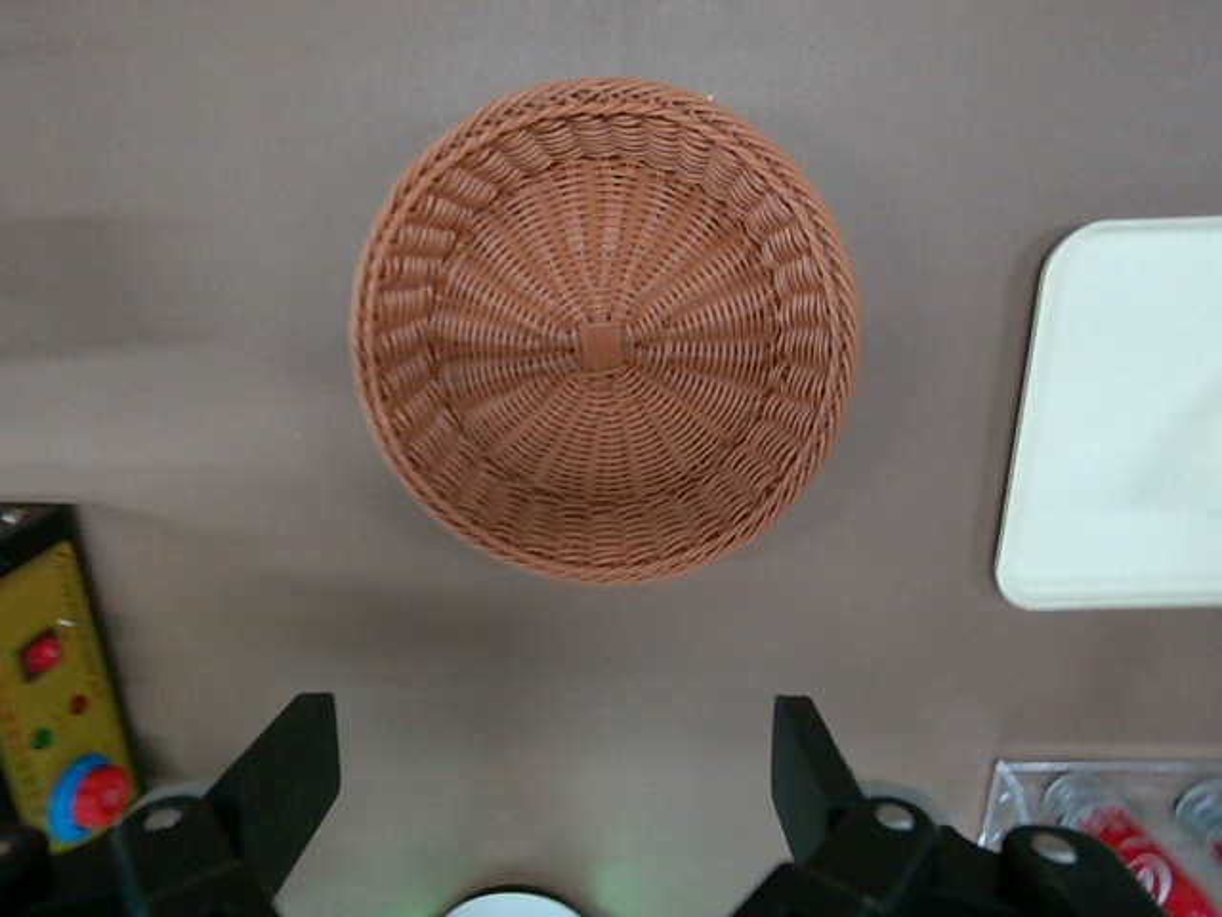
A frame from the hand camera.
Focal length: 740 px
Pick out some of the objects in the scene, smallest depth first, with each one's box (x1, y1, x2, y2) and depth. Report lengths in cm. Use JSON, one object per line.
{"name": "brown wicker basket", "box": [353, 80, 857, 583], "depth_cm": 46.1}
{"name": "white plastic tray", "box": [997, 218, 1222, 611], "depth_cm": 50.8}
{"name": "yellow control box", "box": [0, 504, 139, 852], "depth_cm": 51.6}
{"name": "red soda bottle", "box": [1044, 772, 1222, 917], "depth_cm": 56.3}
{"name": "clear plastic container", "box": [980, 760, 1222, 909], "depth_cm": 59.2}

